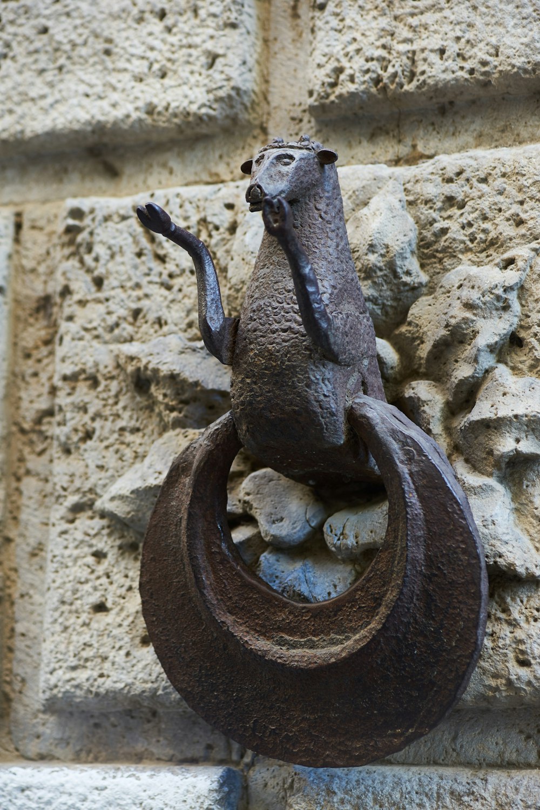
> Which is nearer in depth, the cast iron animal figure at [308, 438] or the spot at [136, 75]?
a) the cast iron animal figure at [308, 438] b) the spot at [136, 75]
a)
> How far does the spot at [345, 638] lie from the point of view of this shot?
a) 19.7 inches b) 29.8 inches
b)
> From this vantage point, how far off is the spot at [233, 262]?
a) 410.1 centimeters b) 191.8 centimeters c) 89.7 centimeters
c)
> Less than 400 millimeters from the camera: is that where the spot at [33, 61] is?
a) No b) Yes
a)
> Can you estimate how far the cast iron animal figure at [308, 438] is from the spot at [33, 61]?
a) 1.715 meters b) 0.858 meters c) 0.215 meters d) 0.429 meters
d)
